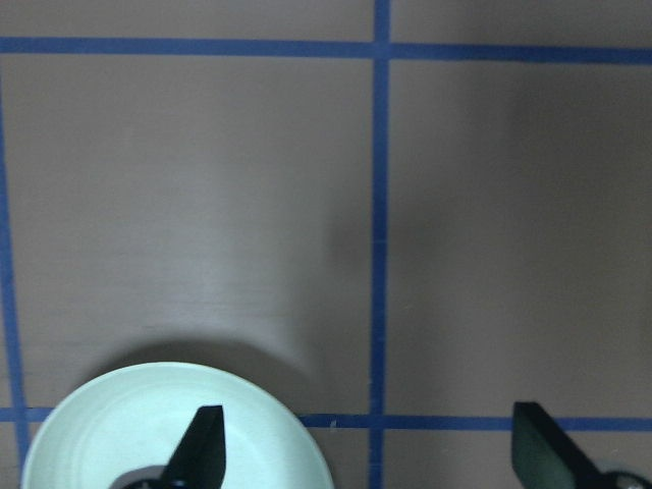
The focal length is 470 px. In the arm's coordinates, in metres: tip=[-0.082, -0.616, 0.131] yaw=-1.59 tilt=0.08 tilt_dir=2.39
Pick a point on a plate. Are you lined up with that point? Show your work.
Plate: pixel (120, 425)
Spot straight below the gripper: (360, 304)
Offset right in the picture: about -0.152 m
Offset up in the picture: about -0.077 m
Picture right, in the arm's axes = (cos(yaw), sin(yaw)) = (cos(-1.59), sin(-1.59)) = (-0.019, -1.000)
Picture up, in the arm's axes = (-sin(yaw), cos(yaw)) = (1.000, -0.019)
Move = offset right * picture right + offset up * picture up = -0.152 * (-0.019, -1.000) + (-0.077) * (1.000, -0.019) = (-0.074, 0.153) m
Target = tip + move = (-0.082, -0.616) + (-0.074, 0.153) = (-0.156, -0.463) m
Length of the move = sqrt((-0.074)^2 + 0.153^2) = 0.170 m
Lined up (within 0.02 m)? 0.170 >= 0.02, so no
